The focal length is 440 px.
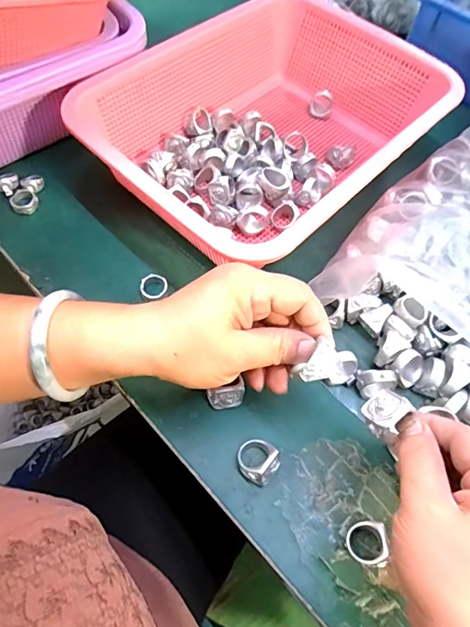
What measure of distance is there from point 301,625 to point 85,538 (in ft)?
2.879

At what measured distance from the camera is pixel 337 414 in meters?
0.320

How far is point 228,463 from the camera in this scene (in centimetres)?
29.5

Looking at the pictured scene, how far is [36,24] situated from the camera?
0.318m

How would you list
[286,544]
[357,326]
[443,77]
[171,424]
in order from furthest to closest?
[443,77]
[357,326]
[171,424]
[286,544]

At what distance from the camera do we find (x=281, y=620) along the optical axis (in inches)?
33.67

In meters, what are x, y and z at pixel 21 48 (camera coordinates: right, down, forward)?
(-0.171, -0.211, 0.339)

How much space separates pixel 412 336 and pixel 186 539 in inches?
11.75

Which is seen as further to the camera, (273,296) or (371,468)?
(371,468)

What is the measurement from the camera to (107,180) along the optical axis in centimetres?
40.7

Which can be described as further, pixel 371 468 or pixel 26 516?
pixel 371 468

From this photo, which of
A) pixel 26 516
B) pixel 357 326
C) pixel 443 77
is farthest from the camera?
pixel 443 77

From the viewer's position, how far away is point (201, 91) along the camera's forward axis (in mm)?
432

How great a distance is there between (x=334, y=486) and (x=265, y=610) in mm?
736

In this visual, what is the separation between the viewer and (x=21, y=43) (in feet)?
1.091

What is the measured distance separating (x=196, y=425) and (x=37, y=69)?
0.303m

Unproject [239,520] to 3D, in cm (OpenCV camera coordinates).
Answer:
(0.3, 13.1, 28.0)

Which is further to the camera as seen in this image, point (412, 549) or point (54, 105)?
point (54, 105)

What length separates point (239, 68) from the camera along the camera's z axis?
45.6cm

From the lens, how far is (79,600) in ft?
0.592

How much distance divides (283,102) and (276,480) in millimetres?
399

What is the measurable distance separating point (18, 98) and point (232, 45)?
0.220m

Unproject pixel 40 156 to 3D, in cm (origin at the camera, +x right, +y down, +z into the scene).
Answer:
(-18.8, -15.1, 41.2)
